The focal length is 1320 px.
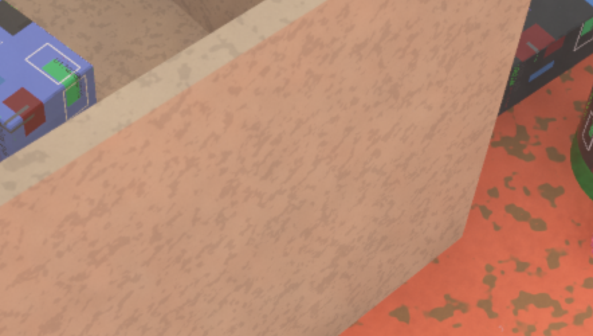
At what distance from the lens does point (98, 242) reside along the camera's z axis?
354 millimetres

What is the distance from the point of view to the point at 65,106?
0.575 metres

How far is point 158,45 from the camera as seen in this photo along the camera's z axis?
2.067 feet

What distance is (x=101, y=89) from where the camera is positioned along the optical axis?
2.007ft

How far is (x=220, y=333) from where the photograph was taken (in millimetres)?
456

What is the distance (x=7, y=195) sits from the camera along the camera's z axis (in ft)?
1.024

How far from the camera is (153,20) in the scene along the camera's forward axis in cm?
63.9

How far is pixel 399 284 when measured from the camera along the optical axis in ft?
1.836
